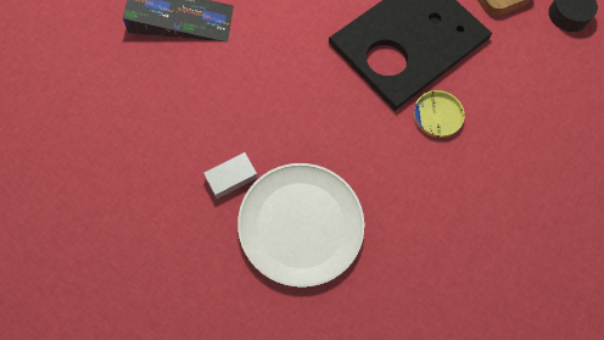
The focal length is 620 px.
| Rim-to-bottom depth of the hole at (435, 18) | 8 mm |
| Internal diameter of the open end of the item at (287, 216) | 138 mm |
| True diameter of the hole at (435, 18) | 17 mm |
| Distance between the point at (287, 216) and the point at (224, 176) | 87 mm |
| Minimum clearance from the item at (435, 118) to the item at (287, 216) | 119 mm |
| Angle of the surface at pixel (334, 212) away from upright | 90 deg |
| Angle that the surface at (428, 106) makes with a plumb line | 90 deg |
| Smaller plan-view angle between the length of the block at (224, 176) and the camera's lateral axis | 29 deg |
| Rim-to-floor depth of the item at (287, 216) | 9 mm |
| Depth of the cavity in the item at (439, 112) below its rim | 7 mm |
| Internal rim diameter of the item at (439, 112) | 58 mm |
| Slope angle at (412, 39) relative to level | 0 deg |
